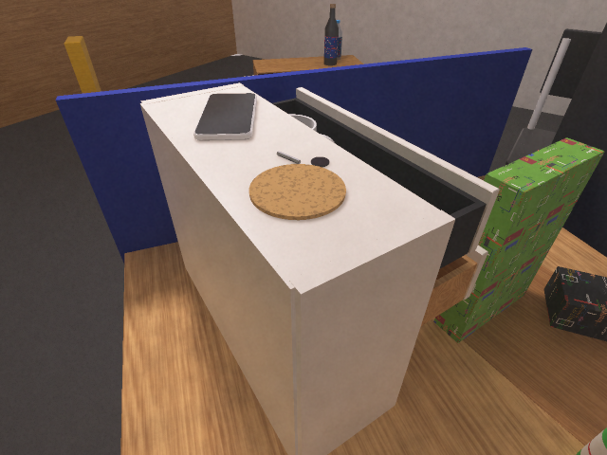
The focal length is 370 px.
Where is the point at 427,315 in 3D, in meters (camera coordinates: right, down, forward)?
(0.161, 0.114, 0.480)

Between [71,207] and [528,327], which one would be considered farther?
[71,207]

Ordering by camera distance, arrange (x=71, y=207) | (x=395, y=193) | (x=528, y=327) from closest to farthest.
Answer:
1. (x=395, y=193)
2. (x=528, y=327)
3. (x=71, y=207)

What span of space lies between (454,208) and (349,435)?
0.324 metres

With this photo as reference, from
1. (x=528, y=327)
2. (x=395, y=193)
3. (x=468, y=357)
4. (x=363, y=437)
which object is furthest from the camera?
(x=528, y=327)

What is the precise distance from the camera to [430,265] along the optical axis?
1.124 ft

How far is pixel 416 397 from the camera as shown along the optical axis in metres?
0.538

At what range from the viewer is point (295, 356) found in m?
0.312

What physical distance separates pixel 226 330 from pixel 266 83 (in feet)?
1.442

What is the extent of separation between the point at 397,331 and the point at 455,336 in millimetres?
279

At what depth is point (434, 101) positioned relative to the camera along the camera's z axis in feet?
2.730

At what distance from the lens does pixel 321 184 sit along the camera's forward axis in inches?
14.05

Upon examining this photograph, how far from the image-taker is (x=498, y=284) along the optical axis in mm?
559

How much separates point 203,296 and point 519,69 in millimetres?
865

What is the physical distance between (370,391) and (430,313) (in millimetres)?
127

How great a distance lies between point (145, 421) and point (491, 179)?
56.0cm

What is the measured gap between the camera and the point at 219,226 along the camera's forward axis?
373 mm

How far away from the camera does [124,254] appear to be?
0.788 meters

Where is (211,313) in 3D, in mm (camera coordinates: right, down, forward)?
(-158, 149, 639)

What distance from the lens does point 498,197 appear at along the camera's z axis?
455mm

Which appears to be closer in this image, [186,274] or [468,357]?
[468,357]

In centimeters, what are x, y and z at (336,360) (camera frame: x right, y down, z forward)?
(3.0, 12.3, 34.1)
